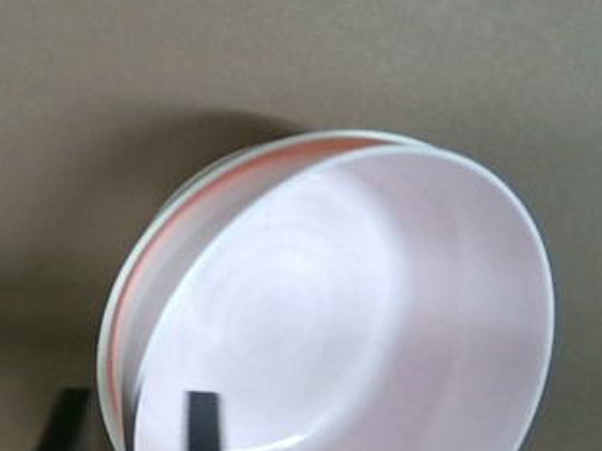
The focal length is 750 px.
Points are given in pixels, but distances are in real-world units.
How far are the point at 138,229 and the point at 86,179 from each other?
0.02 metres

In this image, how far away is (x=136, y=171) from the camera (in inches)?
8.24

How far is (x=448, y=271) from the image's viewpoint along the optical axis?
0.678ft

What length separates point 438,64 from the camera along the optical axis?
0.22 meters

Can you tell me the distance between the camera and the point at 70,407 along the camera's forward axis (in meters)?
0.15

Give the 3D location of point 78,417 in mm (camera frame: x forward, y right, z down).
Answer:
(147, -44, 38)

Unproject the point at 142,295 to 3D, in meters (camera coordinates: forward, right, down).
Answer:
(0.170, -0.036, 0.016)

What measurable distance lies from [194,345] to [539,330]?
0.09 meters

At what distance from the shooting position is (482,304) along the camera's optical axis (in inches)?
8.16

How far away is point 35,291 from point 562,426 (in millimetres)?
181

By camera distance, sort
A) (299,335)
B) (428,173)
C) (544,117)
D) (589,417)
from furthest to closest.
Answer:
1. (589,417)
2. (544,117)
3. (299,335)
4. (428,173)

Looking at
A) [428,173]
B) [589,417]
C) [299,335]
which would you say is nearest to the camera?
[428,173]

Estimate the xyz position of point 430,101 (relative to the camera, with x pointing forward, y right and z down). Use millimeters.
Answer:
(227, 37, -37)

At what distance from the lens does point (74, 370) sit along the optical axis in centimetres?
21.7

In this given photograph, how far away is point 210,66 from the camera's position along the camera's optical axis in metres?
0.21

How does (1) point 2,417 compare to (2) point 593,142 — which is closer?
(1) point 2,417

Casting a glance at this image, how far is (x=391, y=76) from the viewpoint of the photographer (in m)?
0.22

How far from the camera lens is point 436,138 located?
9.13 inches

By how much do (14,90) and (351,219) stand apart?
98 mm

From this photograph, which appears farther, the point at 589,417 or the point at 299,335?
the point at 589,417

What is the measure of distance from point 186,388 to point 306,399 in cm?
3.6

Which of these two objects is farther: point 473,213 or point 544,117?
point 544,117
